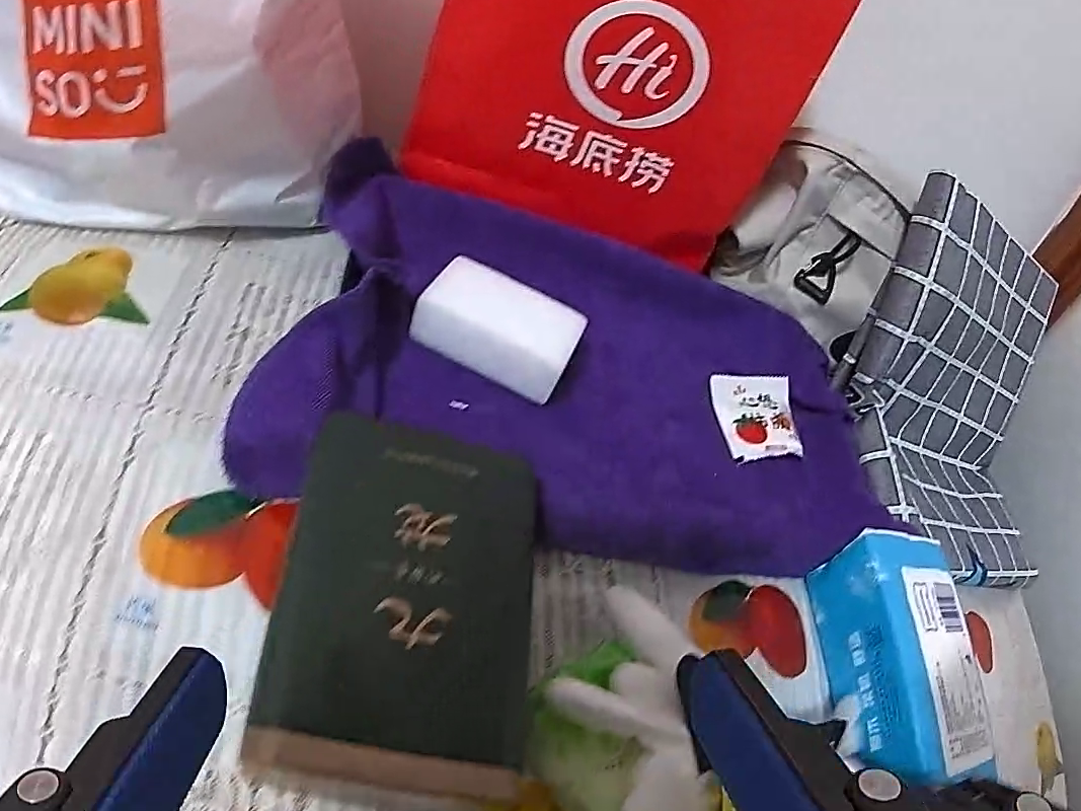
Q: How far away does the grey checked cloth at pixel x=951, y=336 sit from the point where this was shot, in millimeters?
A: 354mm.
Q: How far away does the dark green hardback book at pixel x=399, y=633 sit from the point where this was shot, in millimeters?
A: 171mm.
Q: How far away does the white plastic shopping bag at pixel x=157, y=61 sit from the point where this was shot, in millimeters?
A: 205mm.
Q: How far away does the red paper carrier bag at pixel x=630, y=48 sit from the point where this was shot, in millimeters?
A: 276mm.
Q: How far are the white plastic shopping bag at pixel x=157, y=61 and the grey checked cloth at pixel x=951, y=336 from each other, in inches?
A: 21.0in.
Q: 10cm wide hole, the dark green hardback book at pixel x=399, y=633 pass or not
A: Yes.
